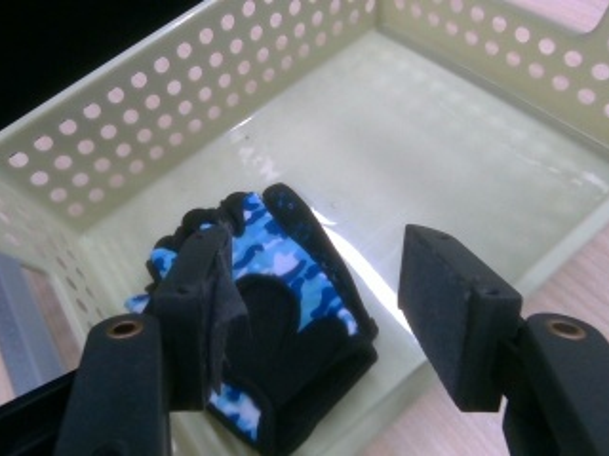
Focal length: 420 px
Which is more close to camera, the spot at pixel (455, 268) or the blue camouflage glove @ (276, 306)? The spot at pixel (455, 268).
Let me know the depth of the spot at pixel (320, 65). 29.7cm.
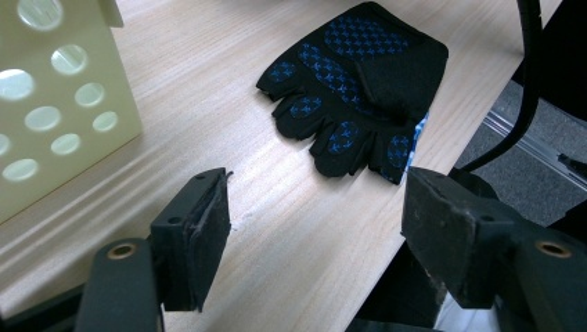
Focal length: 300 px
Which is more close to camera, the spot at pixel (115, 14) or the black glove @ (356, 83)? The spot at pixel (115, 14).
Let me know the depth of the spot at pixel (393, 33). 19.6cm.
